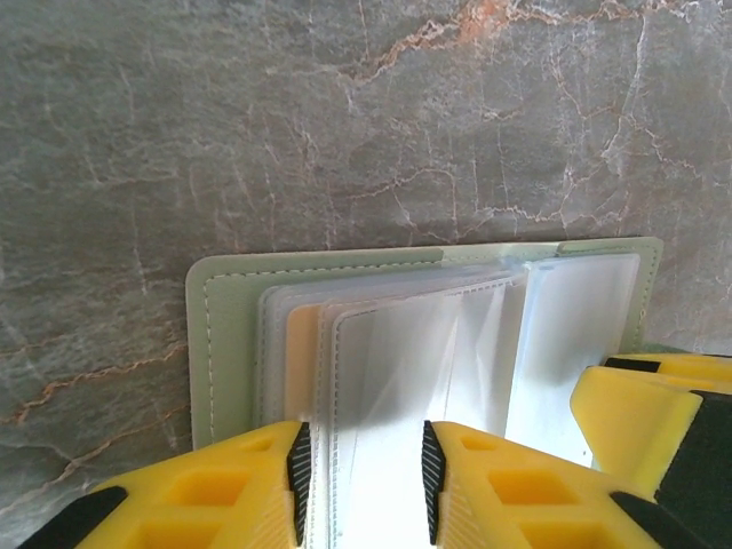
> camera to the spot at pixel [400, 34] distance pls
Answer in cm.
9.1 cm
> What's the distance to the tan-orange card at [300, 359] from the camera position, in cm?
9.4 cm
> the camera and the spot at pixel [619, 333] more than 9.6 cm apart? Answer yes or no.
yes
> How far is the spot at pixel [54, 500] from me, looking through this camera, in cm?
8.2 cm
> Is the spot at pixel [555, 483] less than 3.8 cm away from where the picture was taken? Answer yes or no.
no
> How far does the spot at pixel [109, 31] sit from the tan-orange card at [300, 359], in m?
0.066 m
